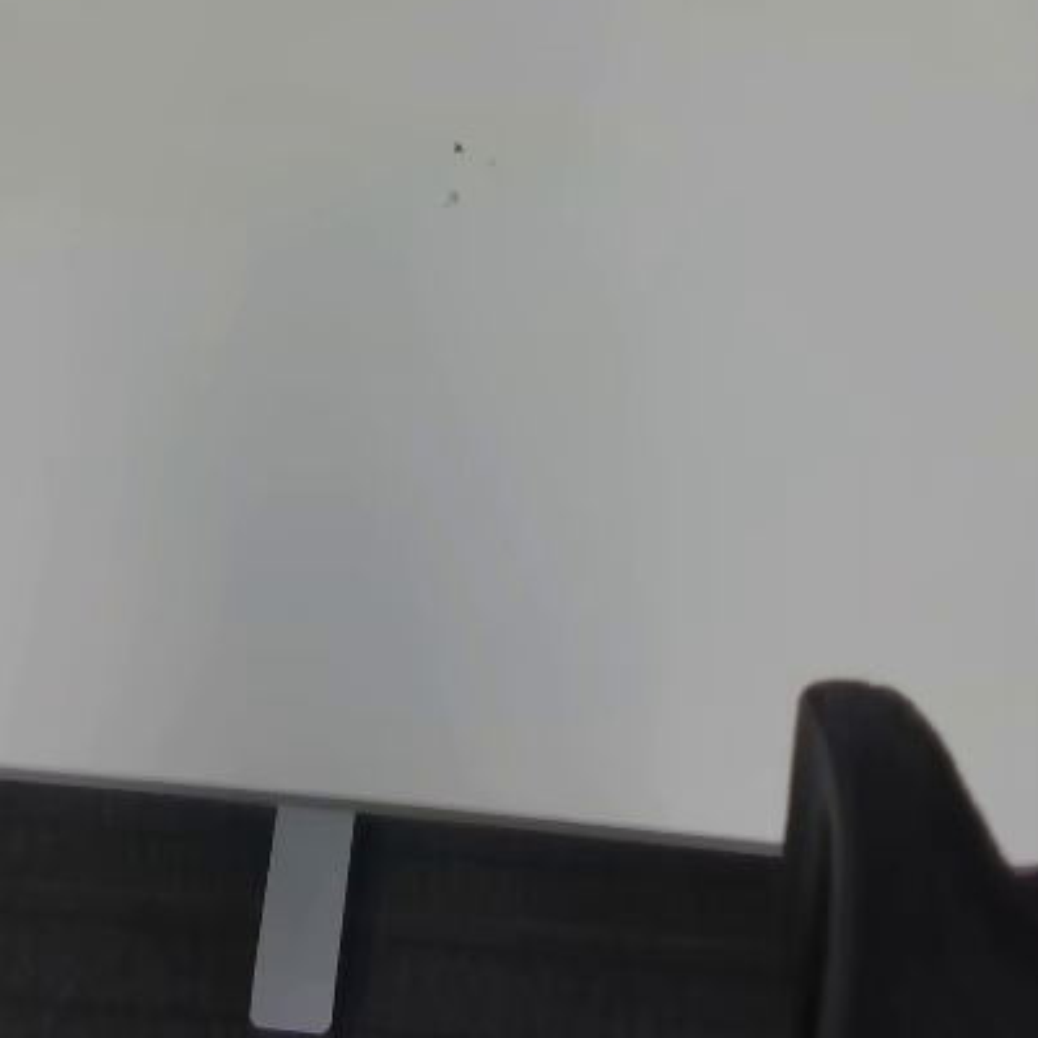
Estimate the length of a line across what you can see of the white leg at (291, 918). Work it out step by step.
Physical span ≈ 6.3 cm
Edges: (263, 916), (340, 924)
Span in pixels = sqrt((340 - 263)^2 + (924 - 916)^2) = 77 px
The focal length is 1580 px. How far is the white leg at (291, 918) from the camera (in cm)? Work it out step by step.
Depth = focal length * physical span / span in pixels = 1580 * 6.3 / 77 = 129.3 cm
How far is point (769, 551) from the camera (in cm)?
49.9
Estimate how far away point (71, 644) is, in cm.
49.1
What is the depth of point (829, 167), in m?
0.560
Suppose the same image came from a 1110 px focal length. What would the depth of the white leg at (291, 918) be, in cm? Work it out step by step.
Depth = focal length * physical span / span in pixels = 1110 * 6.3 / 77 = 90.8 cm
